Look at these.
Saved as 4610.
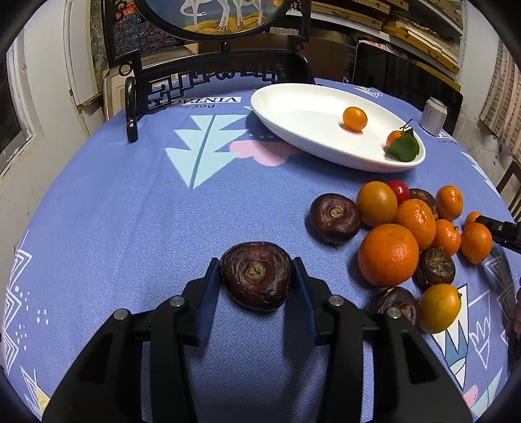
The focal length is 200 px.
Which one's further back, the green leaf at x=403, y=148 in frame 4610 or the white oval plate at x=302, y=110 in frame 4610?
The white oval plate.

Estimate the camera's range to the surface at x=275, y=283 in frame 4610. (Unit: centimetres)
About 10.1 cm.

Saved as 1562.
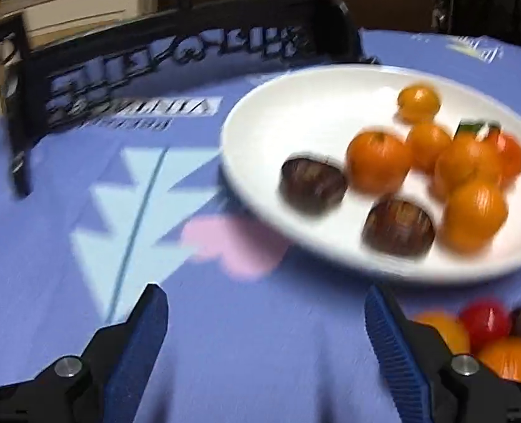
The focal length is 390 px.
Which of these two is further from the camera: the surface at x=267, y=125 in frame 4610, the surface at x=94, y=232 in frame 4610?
The surface at x=267, y=125 in frame 4610.

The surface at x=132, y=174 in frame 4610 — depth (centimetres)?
About 18.7 cm.

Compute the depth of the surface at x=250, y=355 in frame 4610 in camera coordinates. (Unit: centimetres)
About 9.2 cm.

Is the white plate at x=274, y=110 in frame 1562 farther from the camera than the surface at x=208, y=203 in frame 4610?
Yep.

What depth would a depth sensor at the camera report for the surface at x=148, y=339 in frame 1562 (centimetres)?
About 10.1 cm.

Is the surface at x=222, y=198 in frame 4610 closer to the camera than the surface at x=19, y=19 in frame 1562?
Yep.

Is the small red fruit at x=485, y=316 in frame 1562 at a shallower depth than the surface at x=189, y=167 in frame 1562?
Yep.

